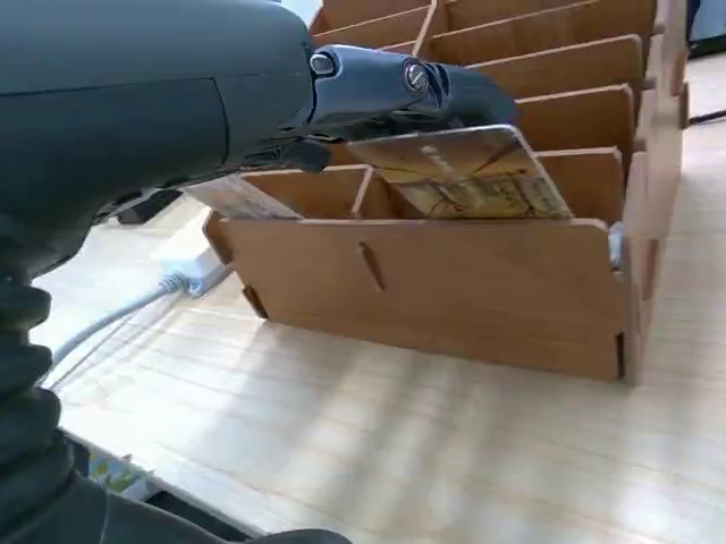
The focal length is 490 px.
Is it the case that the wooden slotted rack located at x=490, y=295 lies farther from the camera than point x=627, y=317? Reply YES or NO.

YES.

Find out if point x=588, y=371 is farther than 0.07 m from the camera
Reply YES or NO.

YES.

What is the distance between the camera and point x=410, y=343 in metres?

Roughly 0.208 m.

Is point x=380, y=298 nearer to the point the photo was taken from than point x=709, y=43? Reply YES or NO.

YES.

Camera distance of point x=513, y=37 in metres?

Roughly 0.195 m.

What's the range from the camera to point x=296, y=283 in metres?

Roughly 0.223 m.

